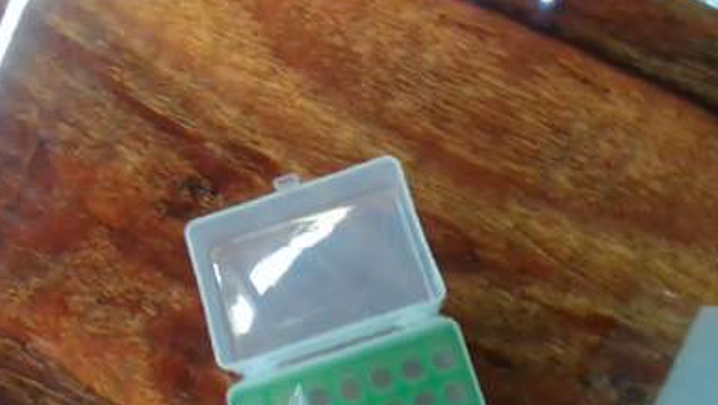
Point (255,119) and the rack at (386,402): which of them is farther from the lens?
Point (255,119).
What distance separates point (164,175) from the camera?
22.1 inches.
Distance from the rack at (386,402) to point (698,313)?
9.8 inches.
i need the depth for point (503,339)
22.1 inches.
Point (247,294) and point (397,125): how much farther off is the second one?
3.2 inches.
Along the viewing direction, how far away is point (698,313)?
22.1 inches.
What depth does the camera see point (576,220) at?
22.2 inches.
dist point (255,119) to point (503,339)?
8.7 inches.
